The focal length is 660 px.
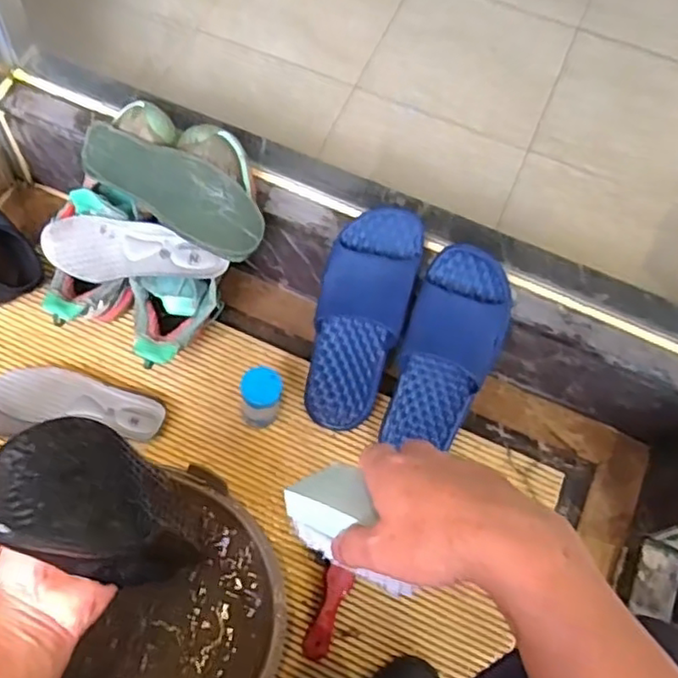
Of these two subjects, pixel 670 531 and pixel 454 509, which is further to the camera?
pixel 670 531

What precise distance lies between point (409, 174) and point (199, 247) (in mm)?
446

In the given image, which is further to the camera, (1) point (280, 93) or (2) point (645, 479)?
(1) point (280, 93)

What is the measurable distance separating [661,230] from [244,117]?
0.667m

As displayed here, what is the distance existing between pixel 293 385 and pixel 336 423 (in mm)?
80

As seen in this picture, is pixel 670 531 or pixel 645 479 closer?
pixel 670 531

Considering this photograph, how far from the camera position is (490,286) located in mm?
815

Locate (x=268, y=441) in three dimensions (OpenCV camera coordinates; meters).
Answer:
(-0.094, 0.135, 0.843)

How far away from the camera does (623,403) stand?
88.5cm

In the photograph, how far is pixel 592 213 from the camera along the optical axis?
1.122m

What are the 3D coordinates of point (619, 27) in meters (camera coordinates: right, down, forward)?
(0.493, -0.553, 1.345)

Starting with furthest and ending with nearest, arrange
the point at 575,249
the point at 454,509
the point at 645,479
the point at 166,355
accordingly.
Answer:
the point at 575,249, the point at 645,479, the point at 166,355, the point at 454,509

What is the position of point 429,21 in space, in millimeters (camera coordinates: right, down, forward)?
(151, -562, 1290)

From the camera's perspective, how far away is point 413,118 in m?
1.159

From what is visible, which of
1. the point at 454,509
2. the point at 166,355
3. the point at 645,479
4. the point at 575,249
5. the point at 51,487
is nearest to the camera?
the point at 454,509

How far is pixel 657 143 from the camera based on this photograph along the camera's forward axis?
3.952 feet

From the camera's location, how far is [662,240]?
3.601 feet

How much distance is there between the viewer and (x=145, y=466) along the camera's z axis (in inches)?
19.80

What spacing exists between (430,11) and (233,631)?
114.4cm

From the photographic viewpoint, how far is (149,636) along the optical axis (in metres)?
0.602

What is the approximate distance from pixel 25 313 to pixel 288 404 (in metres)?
0.389

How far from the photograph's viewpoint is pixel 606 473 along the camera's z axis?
0.905 m

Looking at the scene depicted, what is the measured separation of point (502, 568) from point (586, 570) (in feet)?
0.129
